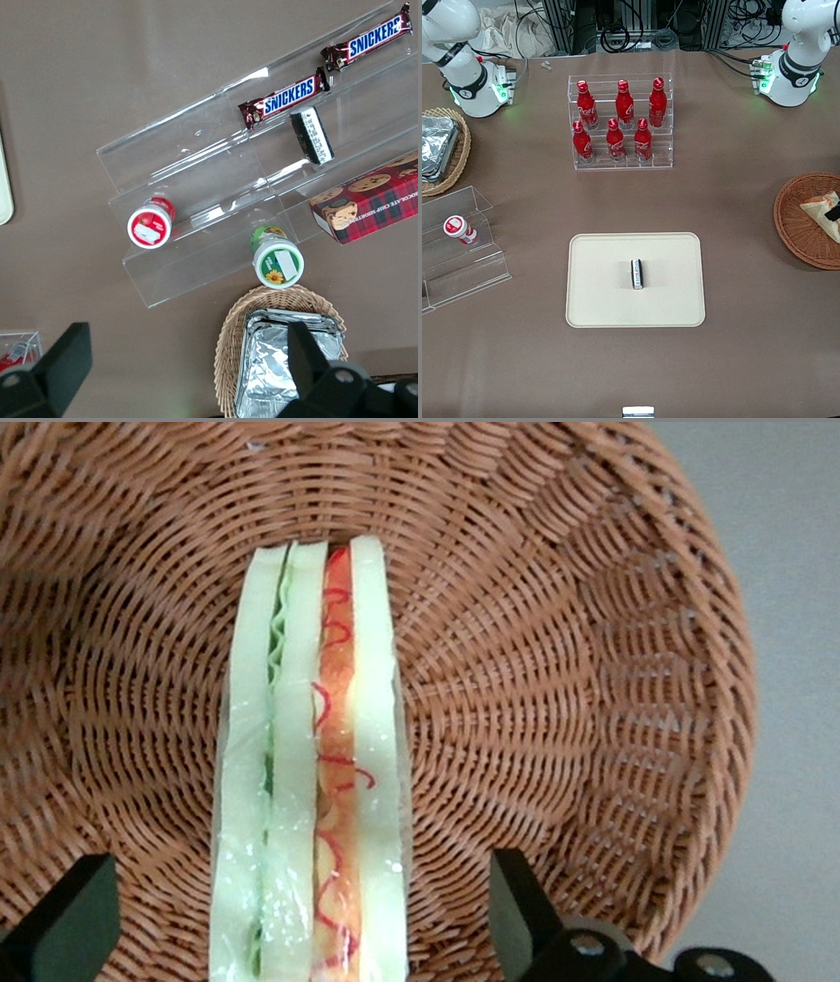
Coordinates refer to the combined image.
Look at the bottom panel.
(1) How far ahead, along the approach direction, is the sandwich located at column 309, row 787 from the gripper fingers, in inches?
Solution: 0.6 in
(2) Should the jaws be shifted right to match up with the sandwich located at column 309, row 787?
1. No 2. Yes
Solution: 1
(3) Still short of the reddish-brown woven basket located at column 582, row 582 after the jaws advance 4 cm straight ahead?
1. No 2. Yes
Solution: 2
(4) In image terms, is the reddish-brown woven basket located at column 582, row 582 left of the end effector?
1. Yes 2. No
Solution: 2
